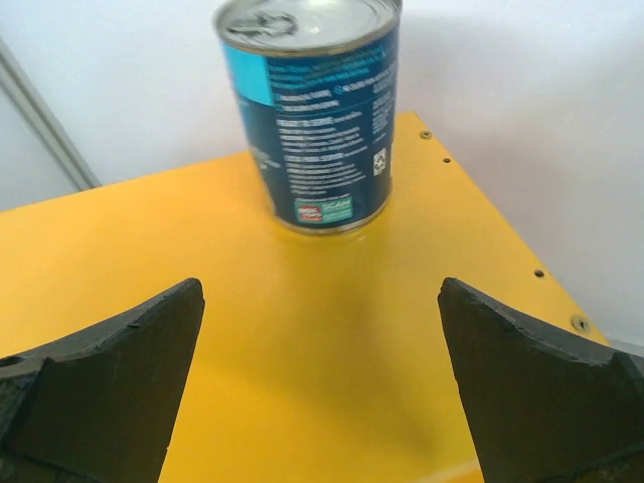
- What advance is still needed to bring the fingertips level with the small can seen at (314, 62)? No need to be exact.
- Close to 7 centimeters.
